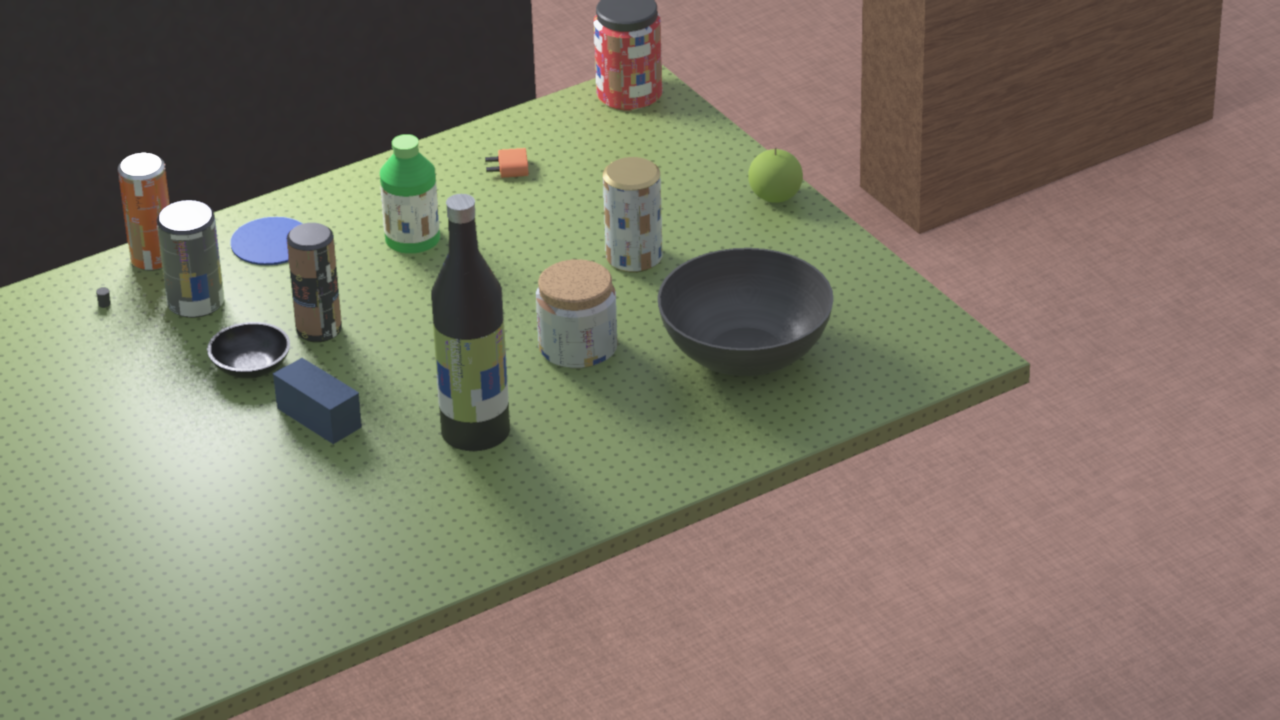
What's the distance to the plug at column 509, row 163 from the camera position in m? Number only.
4.28
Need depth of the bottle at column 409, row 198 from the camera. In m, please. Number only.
4.12
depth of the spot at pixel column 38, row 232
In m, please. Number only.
4.54
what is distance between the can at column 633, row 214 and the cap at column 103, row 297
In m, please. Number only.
0.62
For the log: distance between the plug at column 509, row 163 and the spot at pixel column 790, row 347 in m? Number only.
0.55
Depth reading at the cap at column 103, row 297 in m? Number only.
4.09
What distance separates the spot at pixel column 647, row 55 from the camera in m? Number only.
4.36
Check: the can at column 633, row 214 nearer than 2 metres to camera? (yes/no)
No
